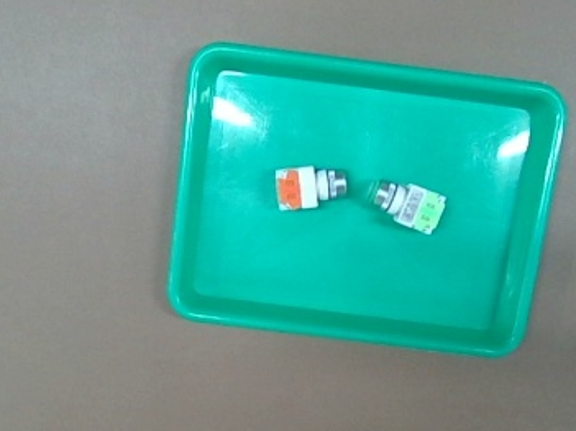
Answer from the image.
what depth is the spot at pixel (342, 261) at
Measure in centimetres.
Around 61.3 centimetres.

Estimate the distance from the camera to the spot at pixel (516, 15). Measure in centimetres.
Around 59.6 centimetres.

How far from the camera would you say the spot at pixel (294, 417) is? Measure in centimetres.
Around 62.6 centimetres.

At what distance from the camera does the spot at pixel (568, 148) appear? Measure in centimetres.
Around 60.7 centimetres.

